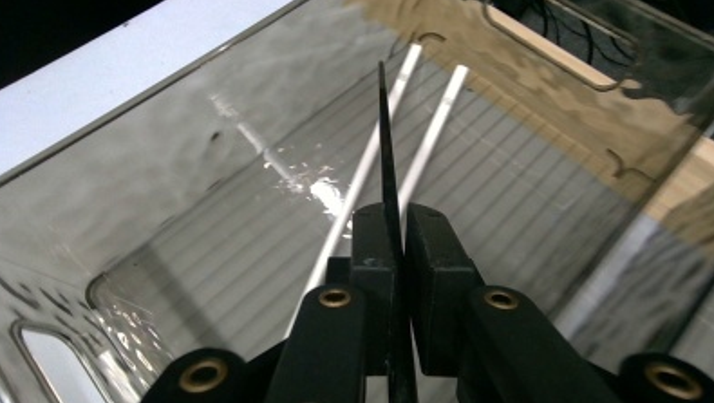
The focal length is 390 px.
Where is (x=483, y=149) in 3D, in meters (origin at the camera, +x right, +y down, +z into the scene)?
(0.071, -0.030, 0.222)

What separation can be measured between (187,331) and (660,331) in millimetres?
217

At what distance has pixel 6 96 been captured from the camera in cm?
24.4

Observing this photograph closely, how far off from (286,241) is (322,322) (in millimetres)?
139

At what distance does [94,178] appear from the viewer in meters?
0.154

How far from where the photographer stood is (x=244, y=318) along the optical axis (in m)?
0.182

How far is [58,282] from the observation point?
17.0 cm

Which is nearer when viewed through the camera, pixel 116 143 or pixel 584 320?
pixel 116 143

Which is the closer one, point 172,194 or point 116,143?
point 116,143

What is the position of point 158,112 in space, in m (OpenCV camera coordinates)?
(-0.079, -0.035, 0.156)

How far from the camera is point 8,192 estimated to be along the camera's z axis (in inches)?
5.22

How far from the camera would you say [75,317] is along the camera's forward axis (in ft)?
0.535

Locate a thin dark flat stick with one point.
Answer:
[385, 134]

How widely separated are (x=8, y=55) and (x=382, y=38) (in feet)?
0.817

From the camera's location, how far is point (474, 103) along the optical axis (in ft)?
0.776

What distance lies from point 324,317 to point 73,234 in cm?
15.2

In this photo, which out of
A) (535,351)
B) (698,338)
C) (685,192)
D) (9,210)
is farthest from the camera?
(685,192)

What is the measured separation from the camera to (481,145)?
224mm
